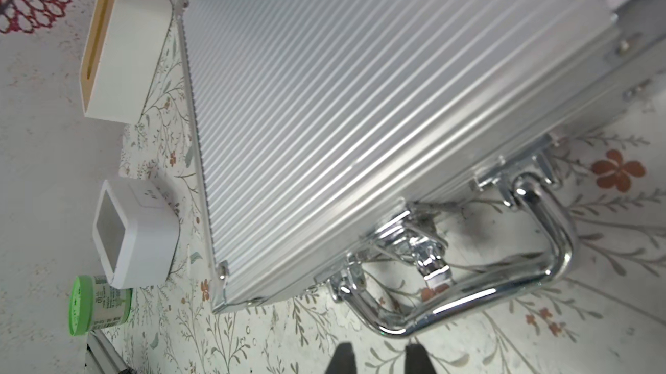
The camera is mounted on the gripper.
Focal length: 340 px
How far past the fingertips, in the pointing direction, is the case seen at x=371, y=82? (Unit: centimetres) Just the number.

5.5

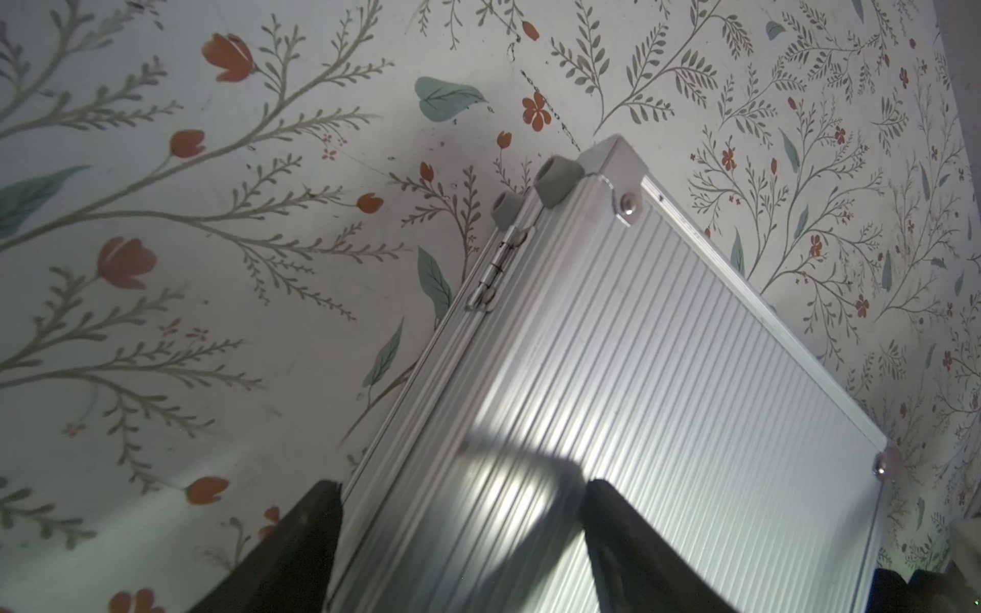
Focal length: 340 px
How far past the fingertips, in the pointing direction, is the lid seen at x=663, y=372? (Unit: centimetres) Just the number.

2.4

